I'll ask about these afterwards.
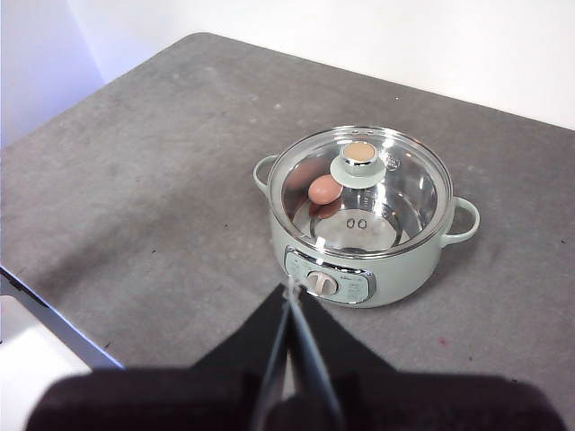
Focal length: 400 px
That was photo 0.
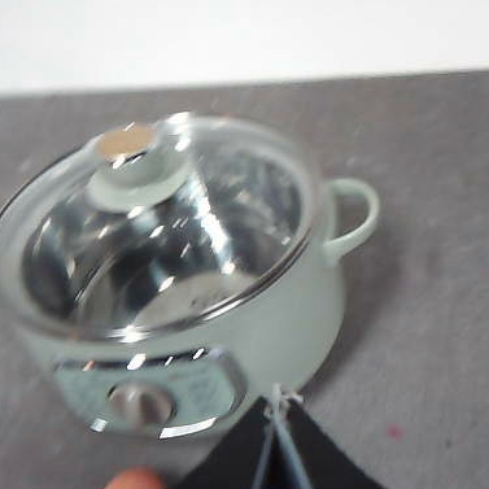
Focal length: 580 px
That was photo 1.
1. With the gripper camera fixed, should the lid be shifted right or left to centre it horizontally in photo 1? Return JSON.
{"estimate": "right"}
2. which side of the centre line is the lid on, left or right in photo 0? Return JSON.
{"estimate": "right"}
